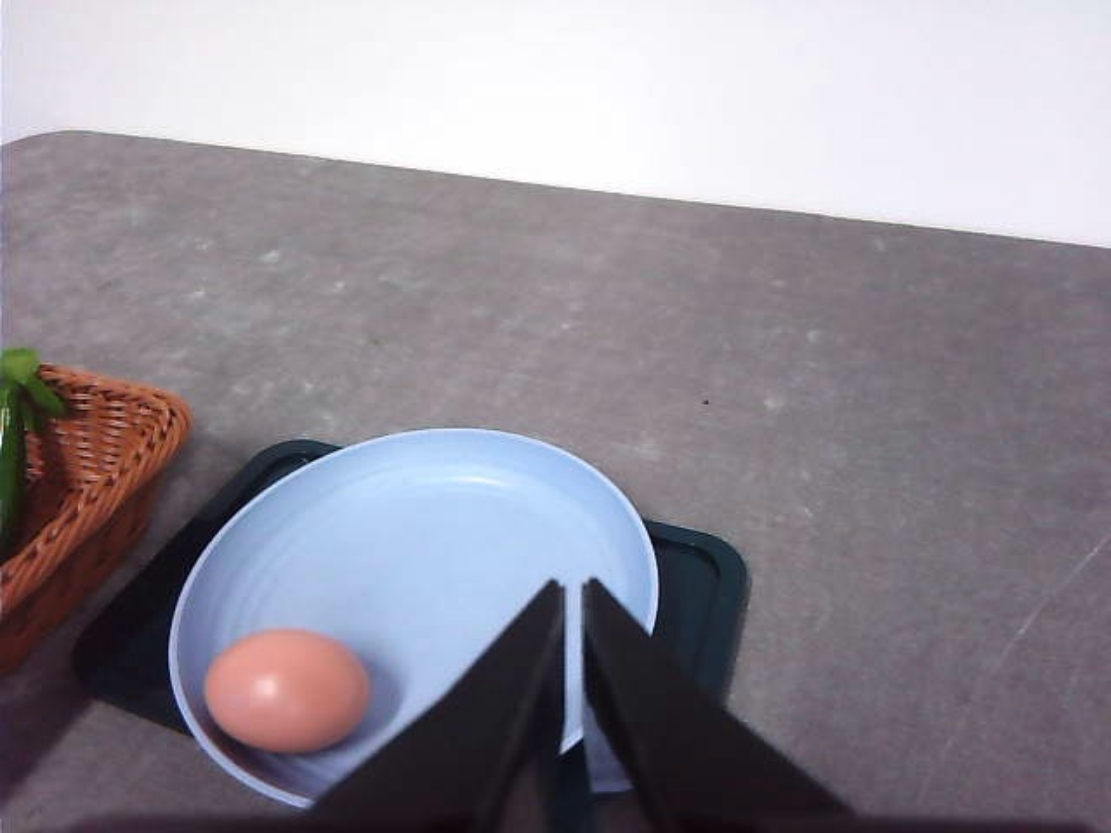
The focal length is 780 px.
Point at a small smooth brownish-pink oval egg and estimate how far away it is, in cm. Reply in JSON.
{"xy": [287, 689], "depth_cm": 28.1}
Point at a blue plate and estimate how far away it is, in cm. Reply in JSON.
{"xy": [403, 547], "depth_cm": 37.9}
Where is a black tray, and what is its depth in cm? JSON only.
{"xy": [122, 669], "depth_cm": 33.3}
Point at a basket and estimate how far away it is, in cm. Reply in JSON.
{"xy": [110, 434], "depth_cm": 39.9}
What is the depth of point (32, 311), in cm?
58.0
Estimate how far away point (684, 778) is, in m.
0.070
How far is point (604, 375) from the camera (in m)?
0.507
